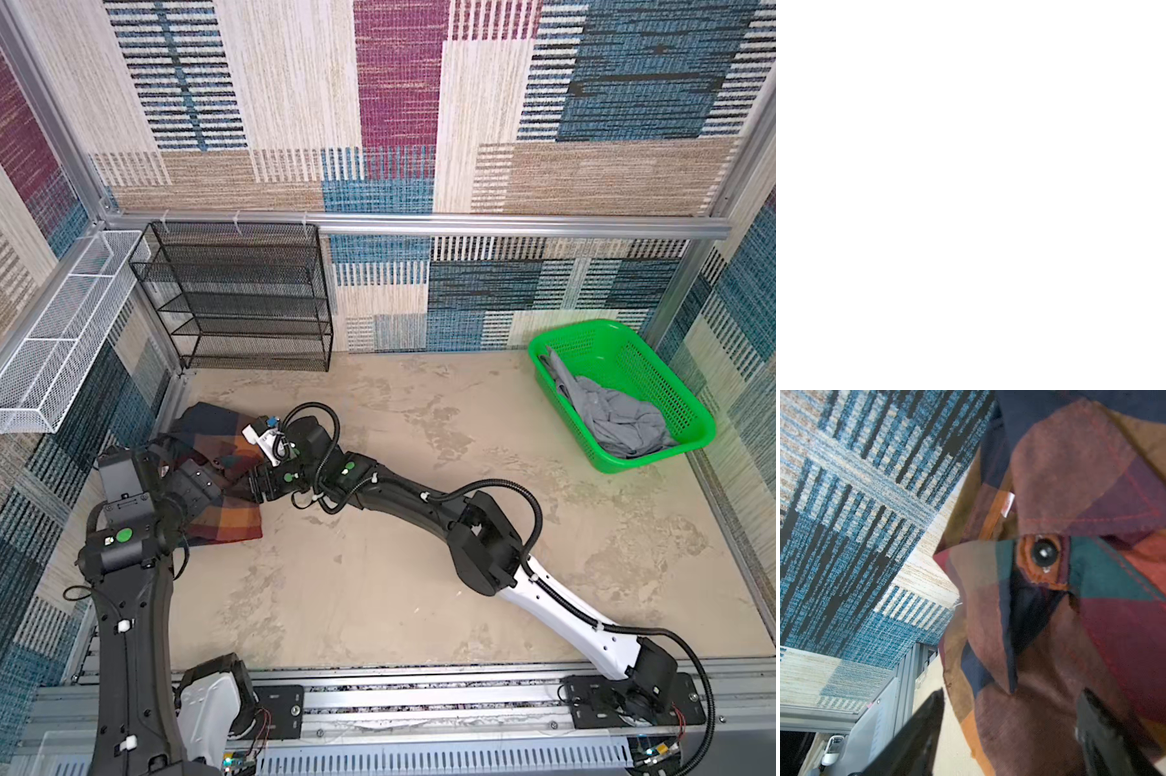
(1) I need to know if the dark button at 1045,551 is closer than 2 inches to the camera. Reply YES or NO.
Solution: NO.
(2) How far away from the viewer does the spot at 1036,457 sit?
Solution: Around 3.9 inches.
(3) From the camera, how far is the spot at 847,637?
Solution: Around 17.9 inches.
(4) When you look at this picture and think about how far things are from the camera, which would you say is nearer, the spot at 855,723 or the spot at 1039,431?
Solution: The spot at 1039,431.
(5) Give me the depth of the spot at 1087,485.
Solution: Around 3.4 inches.
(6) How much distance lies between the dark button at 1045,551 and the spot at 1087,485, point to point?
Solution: Around 1.2 inches.
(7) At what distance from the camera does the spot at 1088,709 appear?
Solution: Around 3.0 inches.
